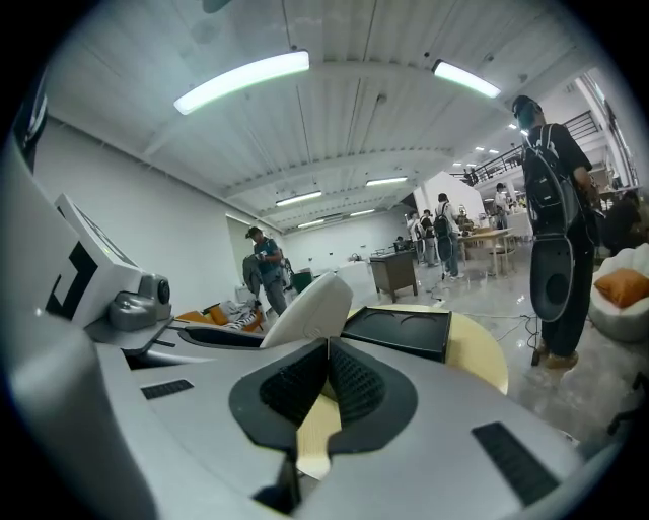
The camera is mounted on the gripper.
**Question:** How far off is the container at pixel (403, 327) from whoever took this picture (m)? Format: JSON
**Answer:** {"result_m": 0.326}

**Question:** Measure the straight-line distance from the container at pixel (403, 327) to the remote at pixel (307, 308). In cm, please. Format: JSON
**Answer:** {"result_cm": 29.7}

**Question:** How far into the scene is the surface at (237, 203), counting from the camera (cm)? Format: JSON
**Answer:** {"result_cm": 329.3}

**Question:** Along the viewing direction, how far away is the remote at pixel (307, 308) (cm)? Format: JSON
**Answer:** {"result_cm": 13.1}

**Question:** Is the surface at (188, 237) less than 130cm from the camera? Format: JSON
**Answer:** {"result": false}

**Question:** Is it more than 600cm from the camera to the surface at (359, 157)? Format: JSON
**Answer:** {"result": false}

